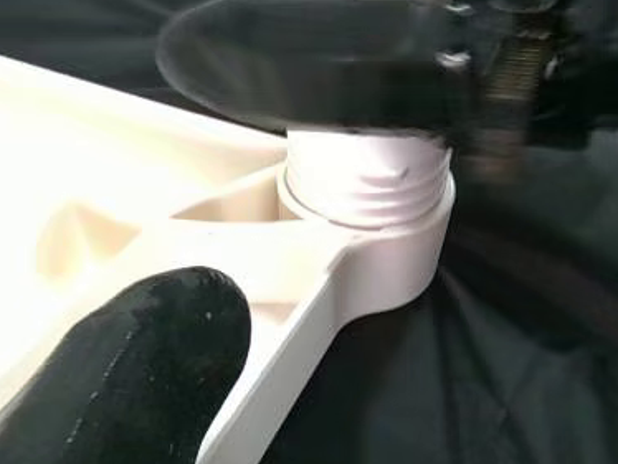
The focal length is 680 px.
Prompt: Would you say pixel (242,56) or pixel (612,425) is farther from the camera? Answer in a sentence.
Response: From the camera's viewpoint, the farther of pixel (242,56) and pixel (612,425) is pixel (612,425).

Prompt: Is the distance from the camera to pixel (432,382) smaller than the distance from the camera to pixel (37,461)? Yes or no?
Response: No.

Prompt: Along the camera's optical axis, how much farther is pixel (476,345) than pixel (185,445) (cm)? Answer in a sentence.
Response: Subtracting the depth of pixel (185,445) from that of pixel (476,345) gives 13.7 centimetres.

